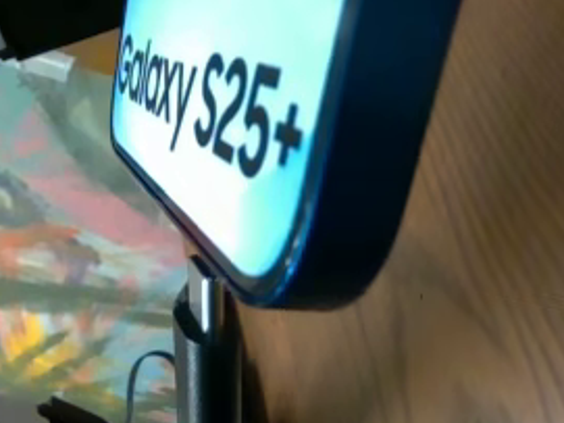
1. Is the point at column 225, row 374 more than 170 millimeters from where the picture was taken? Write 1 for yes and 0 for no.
0
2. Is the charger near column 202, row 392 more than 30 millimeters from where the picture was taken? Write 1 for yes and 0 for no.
1
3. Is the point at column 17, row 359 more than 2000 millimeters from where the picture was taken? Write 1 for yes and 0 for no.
0
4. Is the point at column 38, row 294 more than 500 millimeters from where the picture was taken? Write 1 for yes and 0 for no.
1
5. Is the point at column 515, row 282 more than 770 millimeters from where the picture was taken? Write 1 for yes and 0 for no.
0
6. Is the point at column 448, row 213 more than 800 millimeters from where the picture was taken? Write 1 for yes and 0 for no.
0
